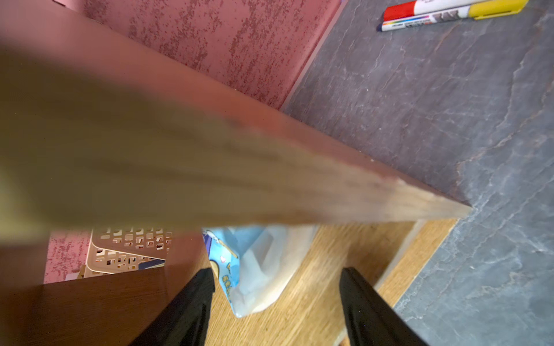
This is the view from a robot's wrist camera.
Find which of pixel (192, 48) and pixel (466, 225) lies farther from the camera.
pixel (192, 48)
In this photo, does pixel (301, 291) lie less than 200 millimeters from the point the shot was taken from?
Yes.
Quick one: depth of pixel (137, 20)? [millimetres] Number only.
265
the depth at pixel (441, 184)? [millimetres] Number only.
210
